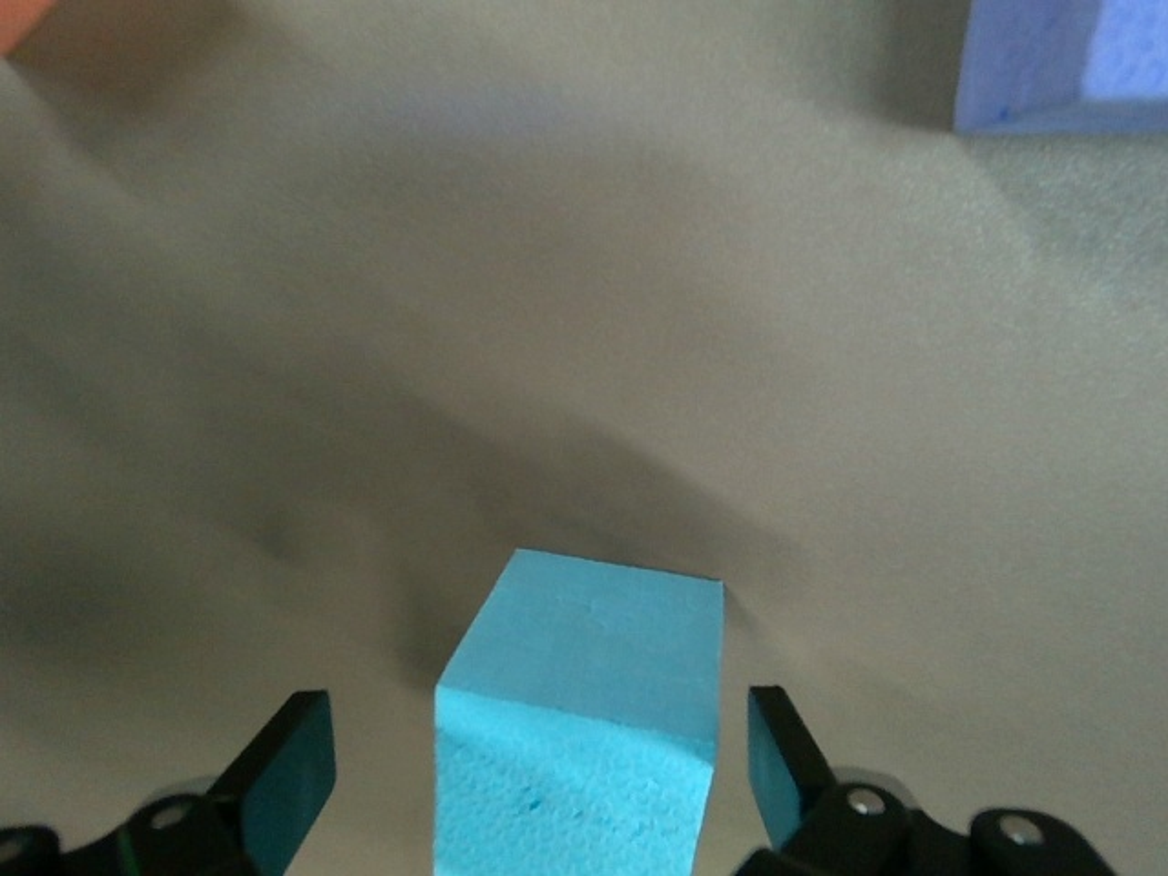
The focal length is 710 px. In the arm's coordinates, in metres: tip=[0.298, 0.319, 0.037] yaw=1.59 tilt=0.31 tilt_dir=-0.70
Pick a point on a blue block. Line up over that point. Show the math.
Blue block: at (584, 712)
Where the gripper would land: (541, 697)
Gap right in the image ~ 0.014 m
Gap up in the image ~ 0.014 m (measured in the arm's xy plane; from this camera angle, the point appears below the landing spot)
Image right, in the arm's axes = (cos(yaw), sin(yaw)) = (cos(1.59), sin(1.59)) = (-0.019, 1.000)
Image up, in the arm's axes = (-sin(yaw), cos(yaw)) = (-1.000, -0.019)
Move = gap right * image right + gap up * image up = 0.014 * (-0.019, 1.000) + 0.014 * (-1.000, -0.019) = (-0.014, 0.014) m
Target = tip + move = (0.298, 0.319) + (-0.014, 0.014) = (0.284, 0.333) m
Distance to move = sqrt((-0.014)**2 + 0.014**2) = 0.01980 m
Lined up before moving (within 0.02 m)? 0.01980 < 0.02, so yes
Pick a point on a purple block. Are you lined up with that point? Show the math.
Purple block: at (1066, 64)
Where the gripper would land: (541, 697)
Gap right in the image ~ 0.080 m
Gap up in the image ~ 0.126 m
Image right, in the arm's axes = (cos(yaw), sin(yaw)) = (cos(1.59), sin(1.59)) = (-0.019, 1.000)
Image up, in the arm's axes = (-sin(yaw), cos(yaw)) = (-1.000, -0.019)
Move = gap right * image right + gap up * image up = 0.080 * (-0.019, 1.000) + 0.126 * (-1.000, -0.019) = (-0.128, 0.078) m
Target = tip + move = (0.298, 0.319) + (-0.128, 0.078) = (0.170, 0.397) m
Distance to move = sqrt((-0.128)**2 + 0.078**2) = 0.150 m
Lined up (within 0.02 m)? 0.150 >= 0.02, so no
